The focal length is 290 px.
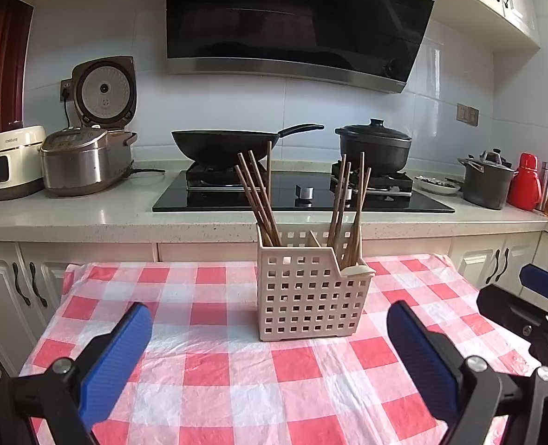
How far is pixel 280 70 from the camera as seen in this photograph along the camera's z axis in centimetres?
91.1

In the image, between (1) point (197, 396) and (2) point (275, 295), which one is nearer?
(1) point (197, 396)

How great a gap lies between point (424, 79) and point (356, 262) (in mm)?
1157

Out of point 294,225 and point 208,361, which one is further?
point 294,225

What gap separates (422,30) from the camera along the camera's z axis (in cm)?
77.6

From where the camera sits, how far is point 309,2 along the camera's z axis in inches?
28.02

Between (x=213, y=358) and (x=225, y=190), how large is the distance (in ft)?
1.554

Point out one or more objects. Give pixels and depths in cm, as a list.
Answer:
- checked tablecloth (224, 407): 26.4 cm
- utensil basket (310, 291): 34.6 cm
- pale spoon handle (356, 270): 33.8 cm

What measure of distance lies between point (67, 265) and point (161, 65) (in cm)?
79.0

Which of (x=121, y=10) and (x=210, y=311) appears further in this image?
(x=121, y=10)

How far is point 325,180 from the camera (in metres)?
0.938

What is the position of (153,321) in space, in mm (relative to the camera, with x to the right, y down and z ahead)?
(-181, 150, 388)

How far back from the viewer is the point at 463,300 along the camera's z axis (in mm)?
462

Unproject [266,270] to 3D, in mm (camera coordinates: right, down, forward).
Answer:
(-9, 55, 329)

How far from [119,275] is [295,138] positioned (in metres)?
0.834

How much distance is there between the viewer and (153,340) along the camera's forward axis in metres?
0.350

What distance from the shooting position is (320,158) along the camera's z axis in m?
1.141

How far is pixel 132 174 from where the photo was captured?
92.2 centimetres
